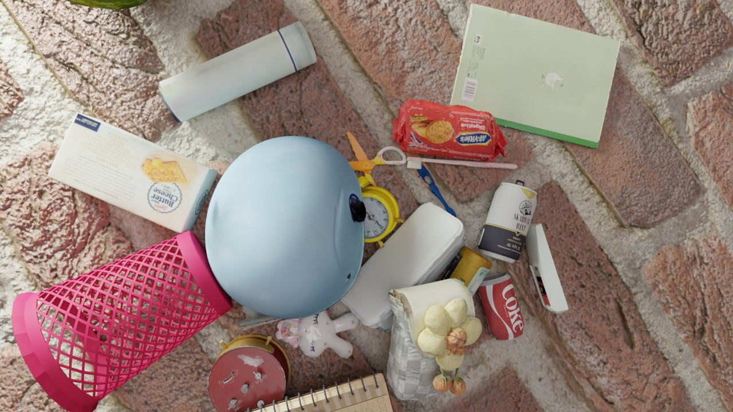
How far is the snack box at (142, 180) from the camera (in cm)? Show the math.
Edge pixels: (62, 141), (204, 202)
True span parallel to the image plane ≈ 22.7 cm
Span in pixels = √((204 - 62)² + (202 - 141)²) = 155 px
Focal length ≈ 530 px
Distance from the camera = focal length × true span / span in pixels = 530 × 22.7 / 155 = 77.6 cm
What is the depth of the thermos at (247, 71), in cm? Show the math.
Edge pixels: (166, 105), (311, 41)
True span parallel to the image plane ≈ 23.6 cm
Span in pixels = √((311 - 166)² + (105 - 41)²) = 158 px
Distance from the camera = focal length × true span / span in pixels = 530 × 23.6 / 158 = 79.2 cm
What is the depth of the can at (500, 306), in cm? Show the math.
Edge pixels: (491, 274), (510, 339)
True span parallel to the image plane ≈ 10.4 cm
Span in pixels = √((510 - 491)² + (339 - 274)²) = 68 px
Distance from the camera = focal length × true span / span in pixels = 530 × 10.4 / 68 = 81.1 cm
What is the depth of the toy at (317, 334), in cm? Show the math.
Edge pixels: (277, 323), (357, 326)
True span parallel to the image plane ≈ 12.2 cm
Span in pixels = √((357 - 277)² + (326 - 323)²) = 80 px
Distance from the camera = focal length × true span / span in pixels = 530 × 12.2 / 80 = 80.8 cm
